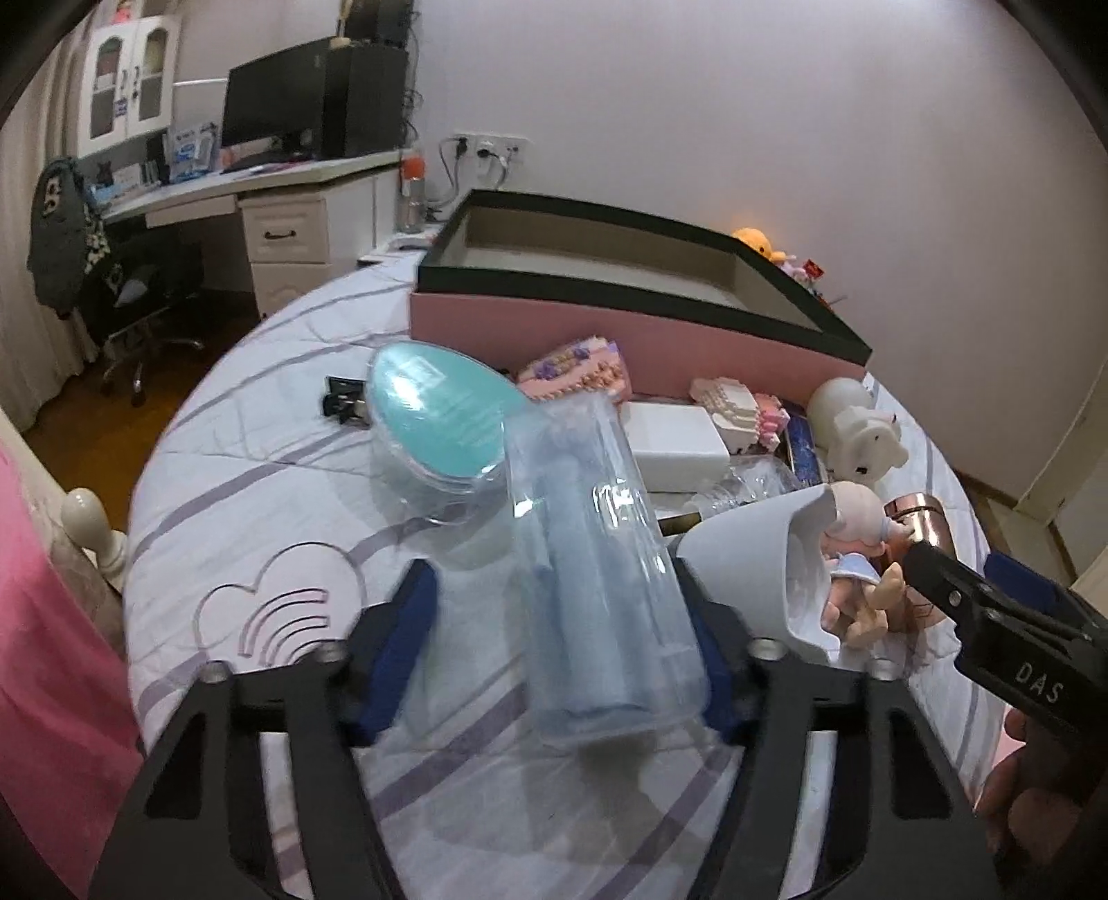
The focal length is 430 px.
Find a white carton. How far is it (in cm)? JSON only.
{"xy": [676, 444], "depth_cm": 17.3}
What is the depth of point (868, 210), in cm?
95.3
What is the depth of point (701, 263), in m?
0.39
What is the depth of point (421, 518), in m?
0.15
